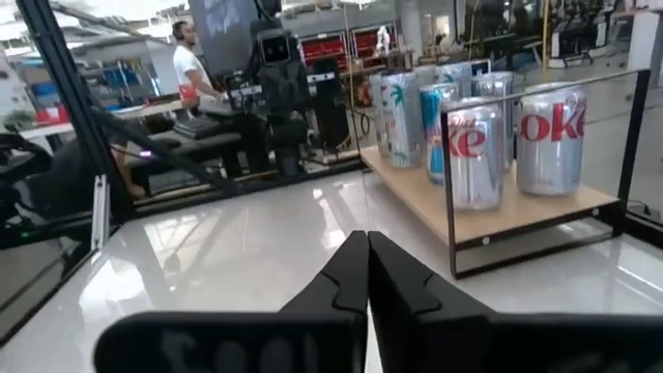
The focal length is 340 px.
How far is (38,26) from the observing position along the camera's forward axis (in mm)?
583

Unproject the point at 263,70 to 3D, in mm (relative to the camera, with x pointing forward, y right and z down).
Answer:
(533, -111, -187)

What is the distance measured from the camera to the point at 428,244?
1.457 feet

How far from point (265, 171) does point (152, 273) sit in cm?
37.3

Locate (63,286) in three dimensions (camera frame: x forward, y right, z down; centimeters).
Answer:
(49.5, -40.1, 14.5)

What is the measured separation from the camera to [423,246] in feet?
1.447

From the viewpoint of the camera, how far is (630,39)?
2825 mm

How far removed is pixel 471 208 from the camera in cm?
39.3

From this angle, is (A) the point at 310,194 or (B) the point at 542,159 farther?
(A) the point at 310,194

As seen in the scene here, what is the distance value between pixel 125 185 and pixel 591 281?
31.83 inches

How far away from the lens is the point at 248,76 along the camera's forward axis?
1.778ft

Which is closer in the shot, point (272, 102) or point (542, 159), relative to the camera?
point (542, 159)

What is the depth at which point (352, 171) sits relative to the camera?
0.788 m

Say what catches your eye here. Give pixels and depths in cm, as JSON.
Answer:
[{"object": "upright black post", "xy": [450, 188], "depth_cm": 32.7}]

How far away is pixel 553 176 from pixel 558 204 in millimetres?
33

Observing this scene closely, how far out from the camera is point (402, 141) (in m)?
0.582

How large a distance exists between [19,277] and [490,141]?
2.417 ft

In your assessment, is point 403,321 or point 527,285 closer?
point 403,321
